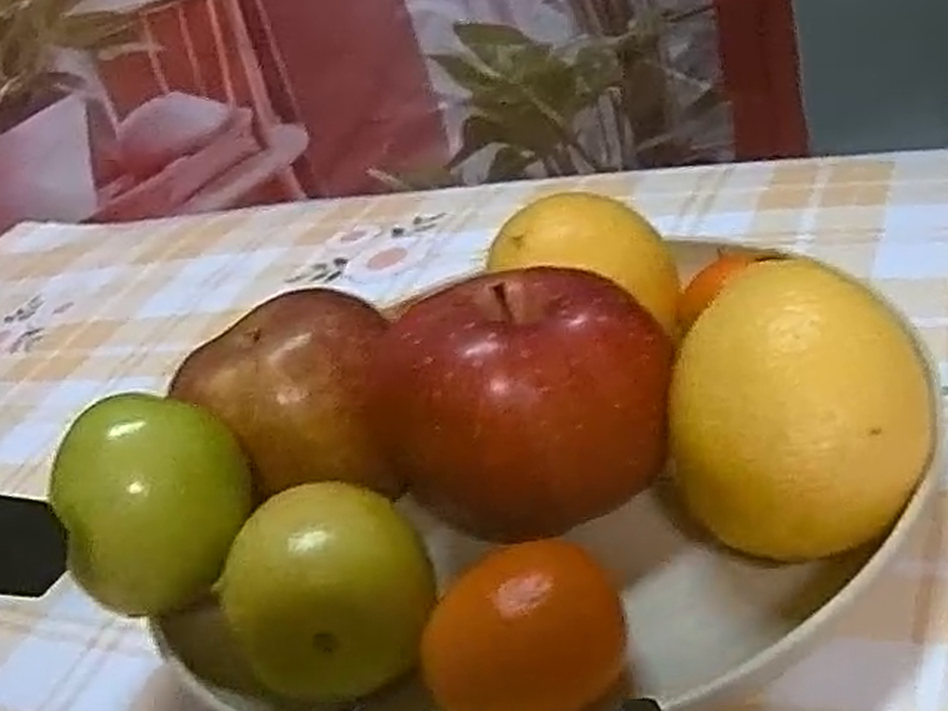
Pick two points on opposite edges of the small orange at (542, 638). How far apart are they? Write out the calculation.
True span: about 4.1 cm
Endpoints: (420, 657), (627, 625)
Span in the image = sqrt((627 - 420)^2 + (657 - 625)^2) = 209 px
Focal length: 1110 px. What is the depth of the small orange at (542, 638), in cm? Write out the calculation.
Distance = focal length * true span / span in the image = 1110 * 4.1 / 209 = 21.8 cm
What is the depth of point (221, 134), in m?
0.773
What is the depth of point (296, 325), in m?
0.271
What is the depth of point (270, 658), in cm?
22.7
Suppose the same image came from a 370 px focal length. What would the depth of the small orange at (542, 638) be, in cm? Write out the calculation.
Distance = focal length * true span / span in the image = 370 * 4.1 / 209 = 7.3 cm
